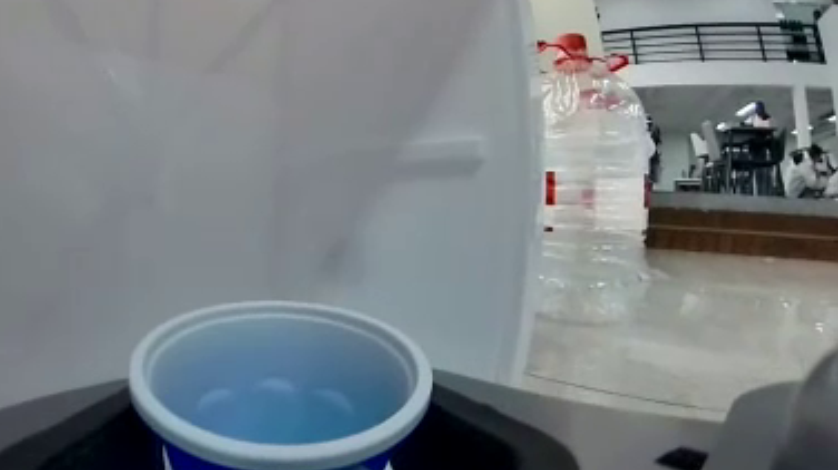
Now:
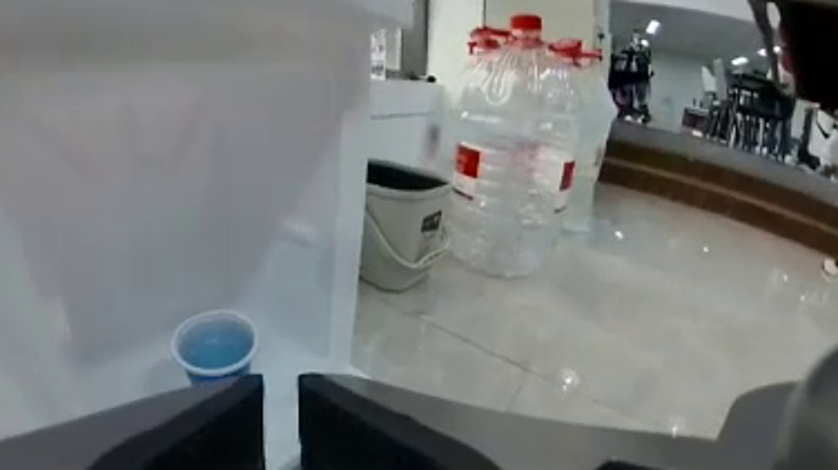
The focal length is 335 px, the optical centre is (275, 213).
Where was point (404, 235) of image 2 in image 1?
hidden
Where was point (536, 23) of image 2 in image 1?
[581, 42]
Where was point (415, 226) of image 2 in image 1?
hidden
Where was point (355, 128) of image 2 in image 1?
out of view
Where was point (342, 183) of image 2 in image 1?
[527, 43]
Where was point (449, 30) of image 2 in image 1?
hidden
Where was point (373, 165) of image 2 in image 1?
hidden
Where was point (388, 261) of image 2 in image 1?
hidden
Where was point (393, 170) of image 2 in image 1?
hidden
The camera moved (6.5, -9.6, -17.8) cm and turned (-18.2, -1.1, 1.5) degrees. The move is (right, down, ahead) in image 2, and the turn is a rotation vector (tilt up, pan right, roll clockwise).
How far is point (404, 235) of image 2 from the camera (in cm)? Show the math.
Match in image 1: hidden, so can't triangulate
Depth by eye ≈ 53.0 cm
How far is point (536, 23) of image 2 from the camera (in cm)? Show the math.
Match in image 1: (581, 42)
Lens distortion: too large to triangulate
Depth by eye ≈ 49.1 cm
